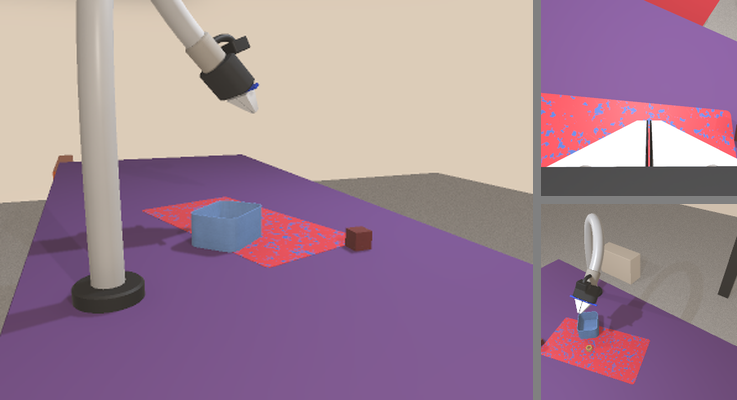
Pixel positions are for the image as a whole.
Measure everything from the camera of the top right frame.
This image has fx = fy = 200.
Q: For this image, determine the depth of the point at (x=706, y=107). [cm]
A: about 37.5 centimetres
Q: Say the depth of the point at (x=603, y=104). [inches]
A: about 13.6 inches
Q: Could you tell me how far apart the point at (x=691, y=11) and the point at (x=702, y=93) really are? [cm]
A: about 118.5 centimetres
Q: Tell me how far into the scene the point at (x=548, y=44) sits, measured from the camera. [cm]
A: about 37.0 centimetres
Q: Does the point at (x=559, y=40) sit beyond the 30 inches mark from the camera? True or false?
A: false
